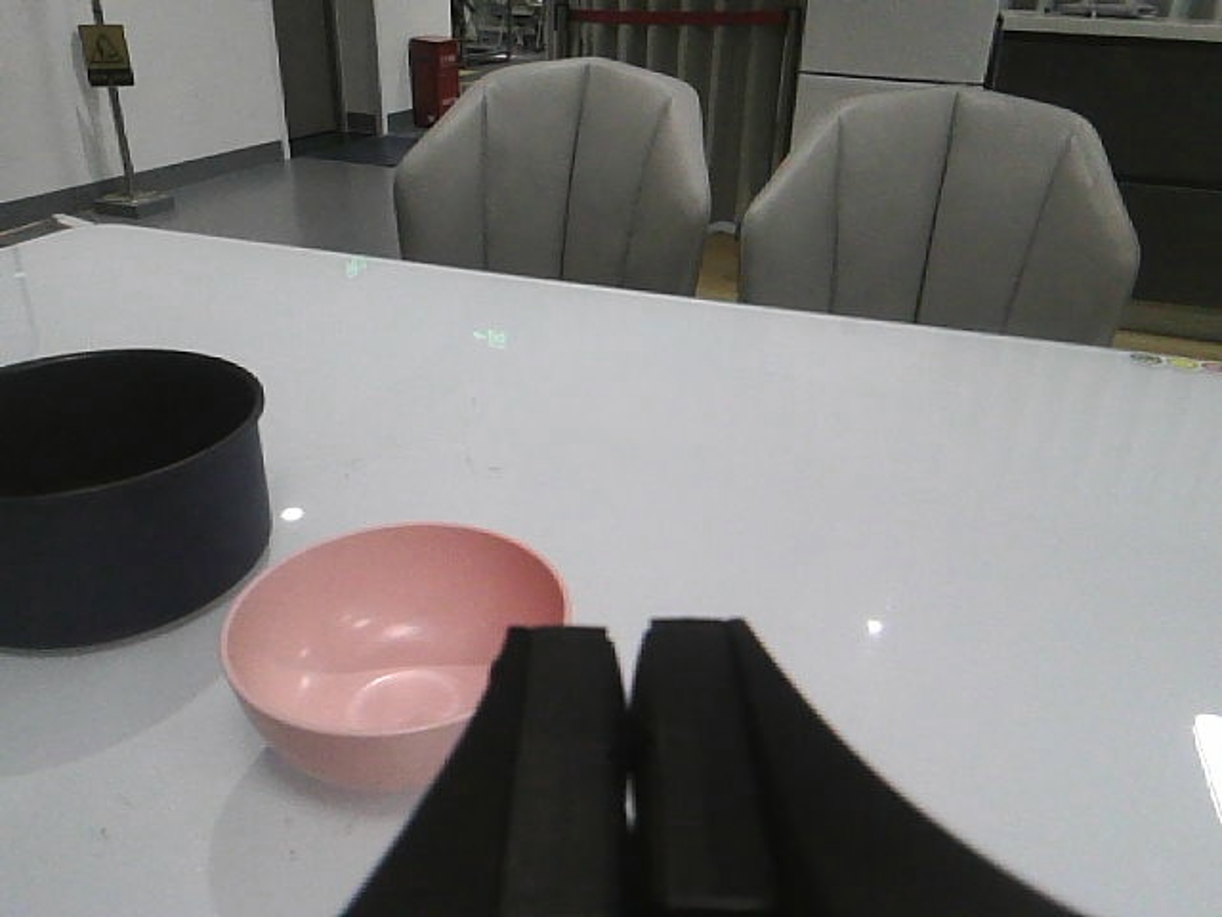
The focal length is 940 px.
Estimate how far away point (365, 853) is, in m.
0.342
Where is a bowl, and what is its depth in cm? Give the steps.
Pixel: (358, 648)
Edges: (278, 753), (470, 527)
Size in the image = √((470 − 278)² + (753 − 527)²) = 297 px
Actual size ≈ 12.8 cm
Depth = focal length × actual size ÷ size in the image = 940 × 12.8 ÷ 297 = 40.5 cm
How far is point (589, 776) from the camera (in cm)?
9.2
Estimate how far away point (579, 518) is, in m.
0.554
